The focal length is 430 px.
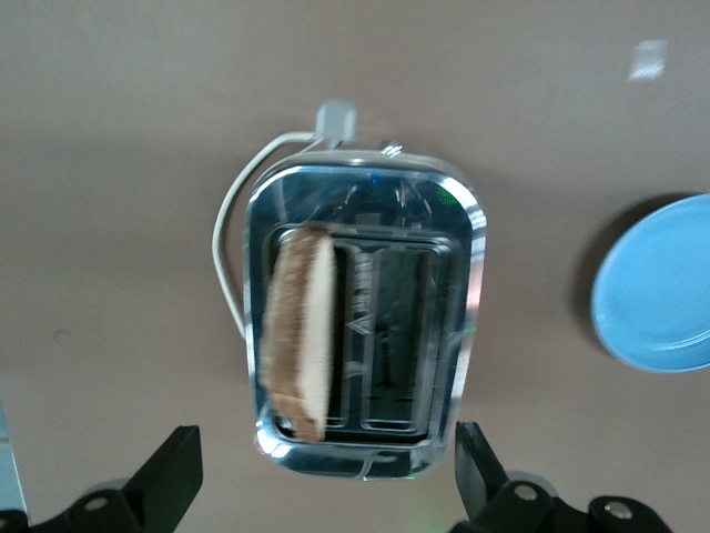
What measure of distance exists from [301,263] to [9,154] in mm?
400

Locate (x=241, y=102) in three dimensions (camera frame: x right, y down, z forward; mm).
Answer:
(-111, -160, 407)

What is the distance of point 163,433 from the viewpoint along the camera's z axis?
55.0 centimetres

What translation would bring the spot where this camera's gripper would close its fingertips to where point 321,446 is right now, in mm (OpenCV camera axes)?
(-18, 69, 157)

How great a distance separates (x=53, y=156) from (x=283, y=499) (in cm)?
49.9

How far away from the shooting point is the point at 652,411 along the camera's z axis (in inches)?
20.36

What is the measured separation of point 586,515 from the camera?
0.335 ft

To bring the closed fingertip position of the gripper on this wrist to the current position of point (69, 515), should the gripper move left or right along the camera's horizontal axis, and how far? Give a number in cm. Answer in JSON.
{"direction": "left", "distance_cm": 5.7}

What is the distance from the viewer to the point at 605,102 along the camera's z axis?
399 mm

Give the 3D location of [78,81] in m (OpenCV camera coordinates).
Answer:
(-0.266, -0.180, 0.404)

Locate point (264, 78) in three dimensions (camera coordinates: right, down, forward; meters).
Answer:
(-0.088, -0.180, 0.399)

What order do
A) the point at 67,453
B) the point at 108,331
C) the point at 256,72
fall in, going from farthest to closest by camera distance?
the point at 67,453
the point at 108,331
the point at 256,72

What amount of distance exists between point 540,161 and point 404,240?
0.767 feet

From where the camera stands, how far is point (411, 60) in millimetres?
391

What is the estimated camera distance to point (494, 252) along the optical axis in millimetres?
453

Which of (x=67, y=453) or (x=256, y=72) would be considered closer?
(x=256, y=72)

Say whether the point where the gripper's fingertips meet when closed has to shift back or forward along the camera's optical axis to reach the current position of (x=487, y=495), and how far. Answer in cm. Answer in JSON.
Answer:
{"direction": "back", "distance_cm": 5.0}

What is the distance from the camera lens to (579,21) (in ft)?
1.234

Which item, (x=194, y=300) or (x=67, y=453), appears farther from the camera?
(x=67, y=453)

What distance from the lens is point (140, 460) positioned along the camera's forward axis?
56.7 cm

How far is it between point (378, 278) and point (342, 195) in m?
0.058

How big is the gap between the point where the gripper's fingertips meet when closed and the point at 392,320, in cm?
13.4

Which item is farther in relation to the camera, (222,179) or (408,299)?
(222,179)

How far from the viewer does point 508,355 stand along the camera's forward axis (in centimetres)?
49.7

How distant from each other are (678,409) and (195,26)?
0.673 m

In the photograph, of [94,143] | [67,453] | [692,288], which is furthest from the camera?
[67,453]

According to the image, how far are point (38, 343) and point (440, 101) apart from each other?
53.1cm
